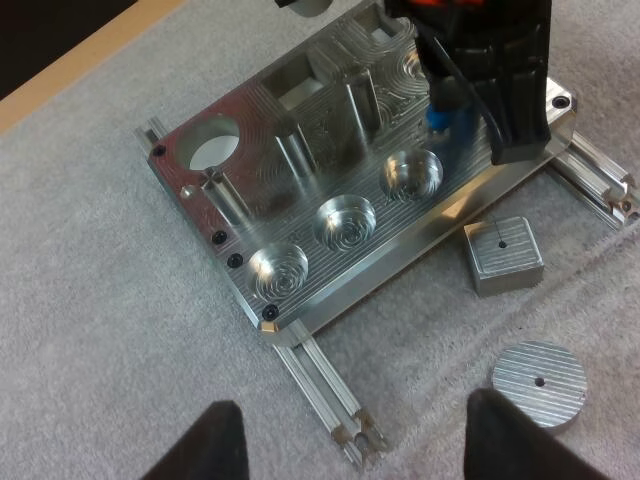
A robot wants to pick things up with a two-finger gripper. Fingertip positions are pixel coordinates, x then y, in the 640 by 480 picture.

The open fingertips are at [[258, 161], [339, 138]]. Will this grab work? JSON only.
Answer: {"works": true}

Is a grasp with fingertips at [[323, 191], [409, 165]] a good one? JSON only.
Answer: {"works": false, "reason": "misses"}

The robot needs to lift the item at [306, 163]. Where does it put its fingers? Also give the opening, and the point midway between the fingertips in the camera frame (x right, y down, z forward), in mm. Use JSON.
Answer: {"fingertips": [[272, 169], [325, 143]], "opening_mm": 38, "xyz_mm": [-21, -61, 395]}

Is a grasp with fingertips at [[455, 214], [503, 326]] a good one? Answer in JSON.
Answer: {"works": false, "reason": "blocked"}

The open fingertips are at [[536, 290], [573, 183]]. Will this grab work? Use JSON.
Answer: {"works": false, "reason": "slips"}

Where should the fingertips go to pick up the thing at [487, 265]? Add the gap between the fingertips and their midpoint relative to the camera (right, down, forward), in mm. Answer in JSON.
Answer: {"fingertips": [[456, 291], [542, 232]], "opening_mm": 69, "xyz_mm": [109, 7, 398]}

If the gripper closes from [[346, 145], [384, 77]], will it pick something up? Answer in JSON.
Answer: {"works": true}

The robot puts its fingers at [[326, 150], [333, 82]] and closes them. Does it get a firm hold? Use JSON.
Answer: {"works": false, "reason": "slips"}

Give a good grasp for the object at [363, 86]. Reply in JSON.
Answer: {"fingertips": [[344, 104], [383, 118]]}

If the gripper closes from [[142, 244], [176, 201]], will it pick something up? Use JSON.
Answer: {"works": false, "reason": "misses"}

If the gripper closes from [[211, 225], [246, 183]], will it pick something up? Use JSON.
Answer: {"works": true}

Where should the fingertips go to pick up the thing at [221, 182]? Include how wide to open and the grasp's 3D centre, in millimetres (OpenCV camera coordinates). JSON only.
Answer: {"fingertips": [[204, 220], [253, 186]], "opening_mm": 38, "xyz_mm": [-66, -30, 391]}

